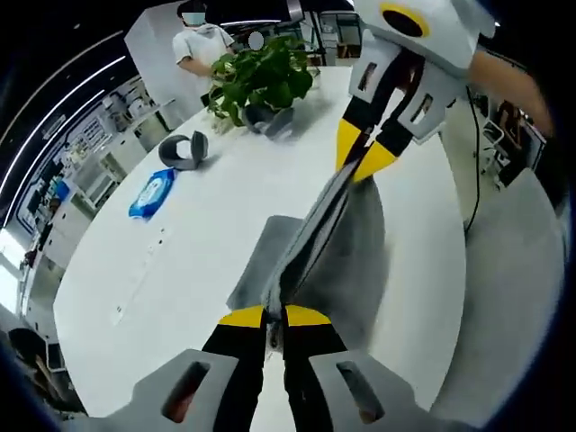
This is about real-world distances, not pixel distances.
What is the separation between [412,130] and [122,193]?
0.885 meters

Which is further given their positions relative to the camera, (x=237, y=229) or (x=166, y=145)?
(x=166, y=145)

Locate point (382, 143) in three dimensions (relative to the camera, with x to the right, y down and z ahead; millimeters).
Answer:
(76, -57, 121)

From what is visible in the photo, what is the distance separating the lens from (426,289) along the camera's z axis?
0.674ft

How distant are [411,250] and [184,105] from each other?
330.2 cm

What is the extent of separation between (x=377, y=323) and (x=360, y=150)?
21.0 centimetres

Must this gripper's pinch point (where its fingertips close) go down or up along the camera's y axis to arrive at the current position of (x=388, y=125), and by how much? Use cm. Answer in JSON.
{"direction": "up", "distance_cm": 12.1}

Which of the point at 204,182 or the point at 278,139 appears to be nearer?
the point at 204,182

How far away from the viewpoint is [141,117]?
6.787 ft

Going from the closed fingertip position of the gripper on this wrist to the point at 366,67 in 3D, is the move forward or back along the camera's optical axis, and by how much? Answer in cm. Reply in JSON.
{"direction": "back", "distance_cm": 2.3}

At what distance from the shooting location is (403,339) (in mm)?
175

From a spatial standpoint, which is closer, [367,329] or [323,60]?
[367,329]

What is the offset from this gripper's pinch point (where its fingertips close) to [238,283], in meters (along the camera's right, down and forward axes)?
(-0.063, 0.048, 0.148)

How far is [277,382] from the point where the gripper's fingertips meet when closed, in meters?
0.170

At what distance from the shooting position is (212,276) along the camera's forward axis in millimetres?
292

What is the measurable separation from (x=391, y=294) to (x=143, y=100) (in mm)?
4013

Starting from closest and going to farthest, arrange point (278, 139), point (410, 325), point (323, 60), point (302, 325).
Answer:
1. point (302, 325)
2. point (410, 325)
3. point (278, 139)
4. point (323, 60)

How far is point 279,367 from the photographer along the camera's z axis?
192 millimetres

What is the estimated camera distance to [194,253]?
0.328 metres

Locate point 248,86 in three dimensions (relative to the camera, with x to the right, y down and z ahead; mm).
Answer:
(-95, -381, 449)

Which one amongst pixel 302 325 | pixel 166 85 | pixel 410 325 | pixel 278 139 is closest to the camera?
pixel 302 325

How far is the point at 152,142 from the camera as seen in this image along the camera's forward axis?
2.901 meters

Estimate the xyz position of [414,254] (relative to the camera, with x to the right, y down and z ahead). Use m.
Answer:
(0.207, 0.055, 0.242)

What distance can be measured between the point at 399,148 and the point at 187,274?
35.3cm

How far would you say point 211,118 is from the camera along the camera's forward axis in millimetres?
556

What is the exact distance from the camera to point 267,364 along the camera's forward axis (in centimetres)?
19.7

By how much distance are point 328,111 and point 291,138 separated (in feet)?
0.714
